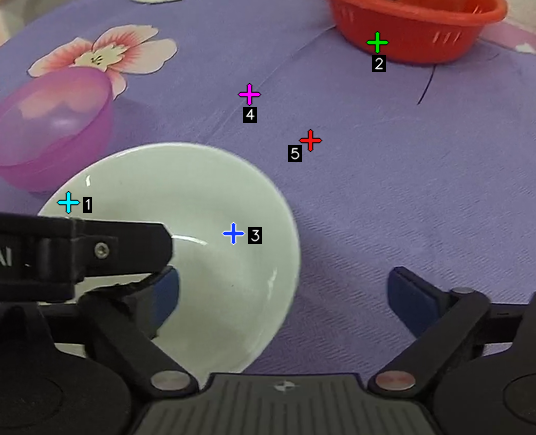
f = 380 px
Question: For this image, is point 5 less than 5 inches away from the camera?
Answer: nope

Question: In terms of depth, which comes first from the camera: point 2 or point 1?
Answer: point 1

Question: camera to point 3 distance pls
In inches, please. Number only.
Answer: 6.6

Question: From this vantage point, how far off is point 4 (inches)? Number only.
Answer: 10.7

